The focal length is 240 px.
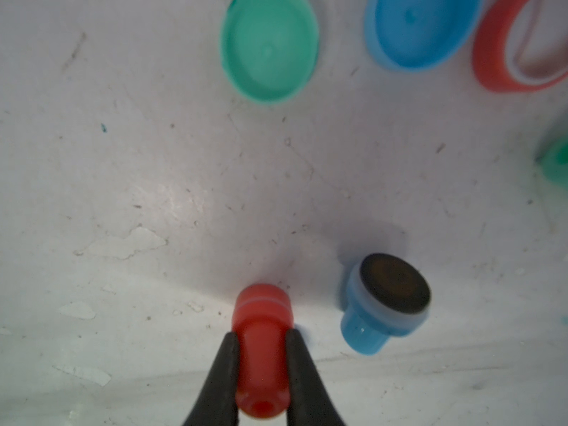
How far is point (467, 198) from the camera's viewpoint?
0.091 metres

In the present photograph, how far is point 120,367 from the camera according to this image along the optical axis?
0.396ft

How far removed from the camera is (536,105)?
0.078 meters

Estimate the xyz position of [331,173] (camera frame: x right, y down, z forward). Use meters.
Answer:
(0.015, -0.012, 0.082)

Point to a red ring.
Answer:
(532, 44)

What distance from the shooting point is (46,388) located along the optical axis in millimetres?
125

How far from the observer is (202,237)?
0.090 m

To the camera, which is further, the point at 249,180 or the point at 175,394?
the point at 175,394

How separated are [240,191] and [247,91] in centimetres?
3.0

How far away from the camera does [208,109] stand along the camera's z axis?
2.76 inches

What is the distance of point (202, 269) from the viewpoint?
9.6cm

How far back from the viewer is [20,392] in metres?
0.126

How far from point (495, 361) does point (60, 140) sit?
209 millimetres

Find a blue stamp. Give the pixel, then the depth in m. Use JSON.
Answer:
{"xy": [384, 299], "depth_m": 0.086}

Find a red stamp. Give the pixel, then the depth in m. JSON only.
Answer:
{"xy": [261, 313], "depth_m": 0.090}

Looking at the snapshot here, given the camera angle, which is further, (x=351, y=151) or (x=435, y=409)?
(x=435, y=409)

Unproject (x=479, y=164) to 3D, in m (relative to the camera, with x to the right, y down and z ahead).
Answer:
(0.064, -0.015, 0.085)

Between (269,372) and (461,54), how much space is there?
4.06 inches

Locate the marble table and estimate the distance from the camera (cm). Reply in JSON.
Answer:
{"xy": [108, 184], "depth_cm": 7.7}
